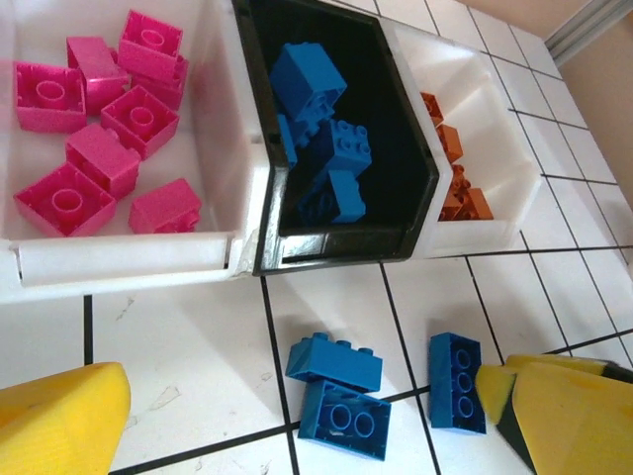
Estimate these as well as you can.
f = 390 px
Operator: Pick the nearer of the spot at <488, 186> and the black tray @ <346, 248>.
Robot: black tray @ <346, 248>
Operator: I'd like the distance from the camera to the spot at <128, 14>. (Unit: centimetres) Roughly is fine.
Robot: 24
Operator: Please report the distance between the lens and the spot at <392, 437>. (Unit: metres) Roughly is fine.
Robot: 0.25
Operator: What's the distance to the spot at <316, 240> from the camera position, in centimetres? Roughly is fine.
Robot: 23
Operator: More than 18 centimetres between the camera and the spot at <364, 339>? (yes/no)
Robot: yes
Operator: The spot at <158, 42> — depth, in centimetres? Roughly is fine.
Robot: 24
